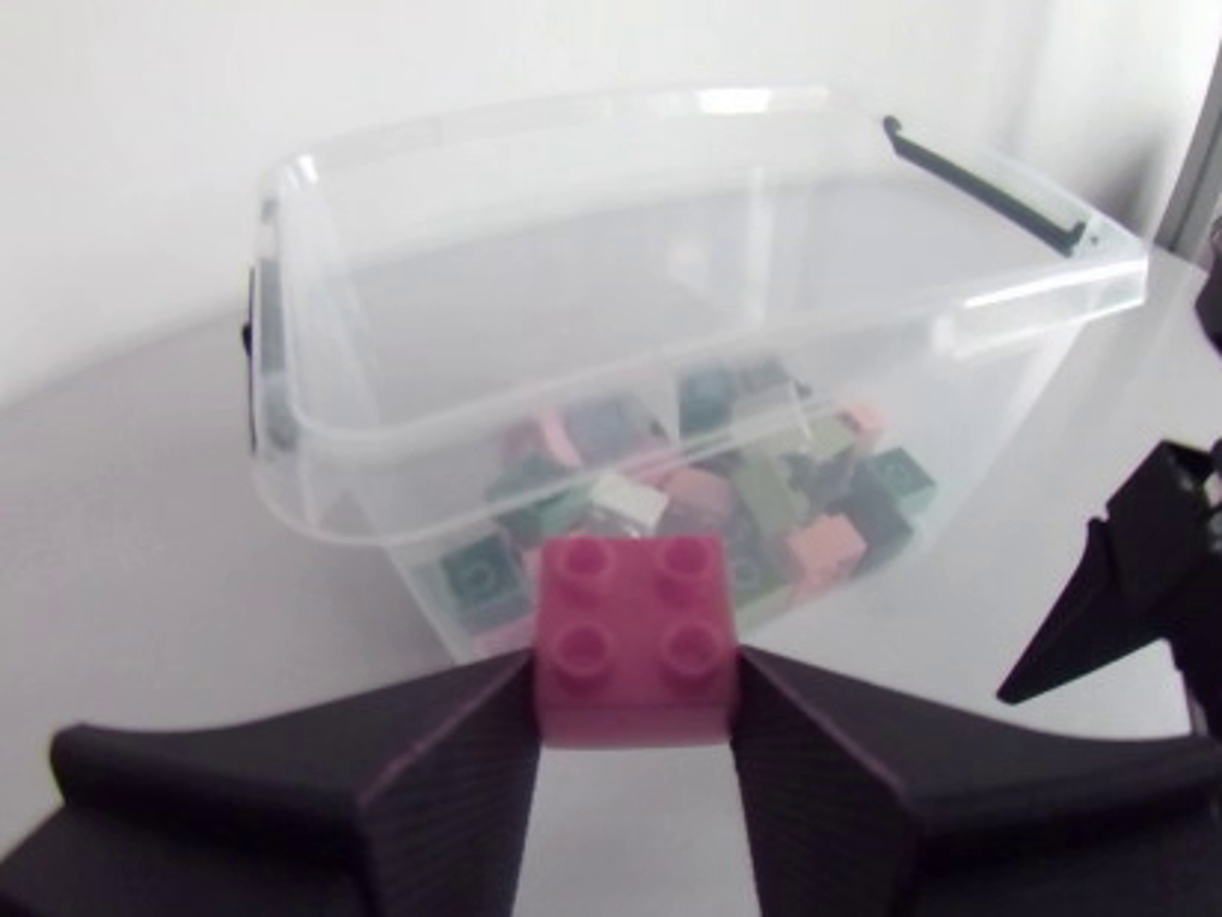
To grasp the pink brick @ (636, 648), what opening width is needed? (in inches)
=> To fit around the pink brick @ (636, 648), the fingers should spread 1.2 inches.
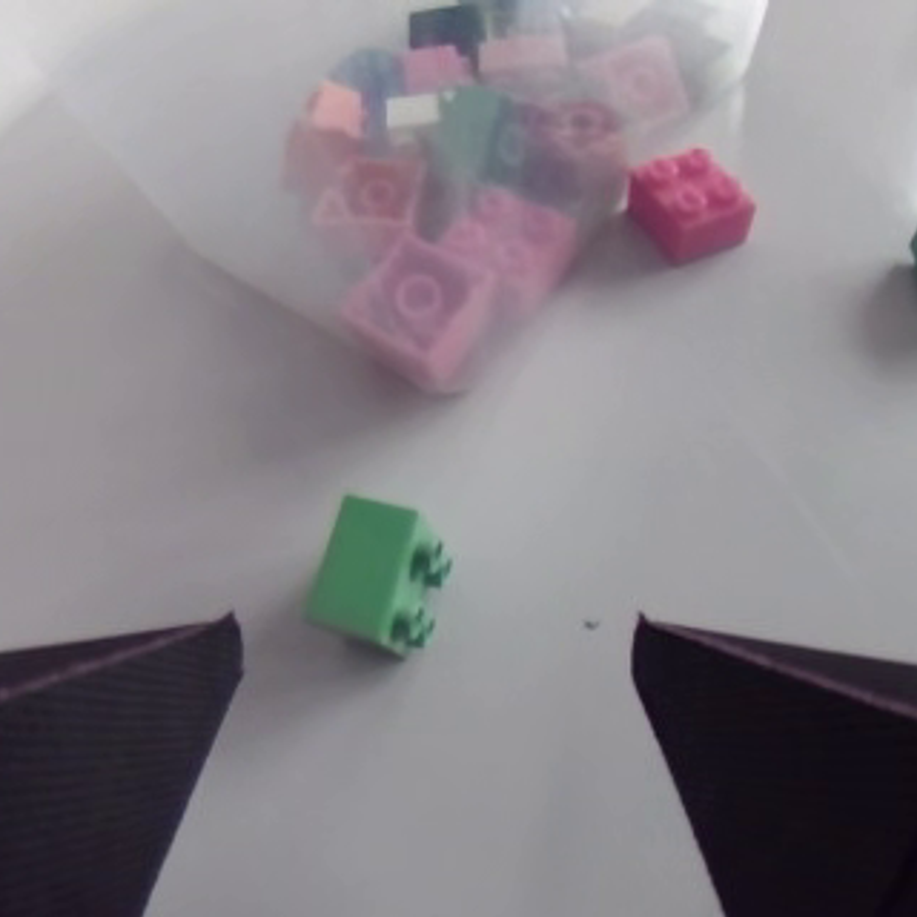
To grasp the bright green brick @ (388, 560), what opening width is needed? (in inches)
=> To fit around the bright green brick @ (388, 560), the fingers should spread 1.0 inches.
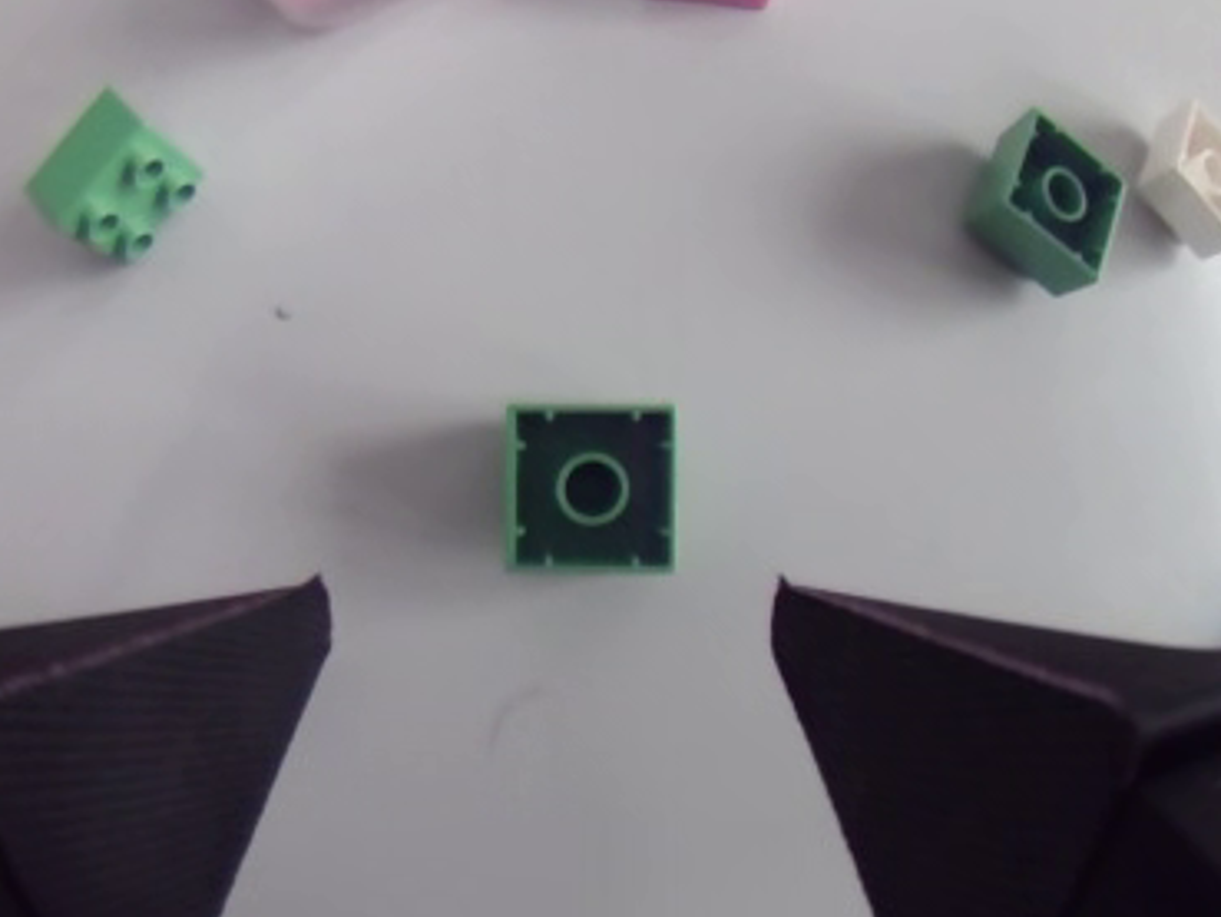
To grasp the dark green square duplo brick @ (590, 451), what opening width is needed? (in inches)
=> To fit around the dark green square duplo brick @ (590, 451), the fingers should spread 1.2 inches.
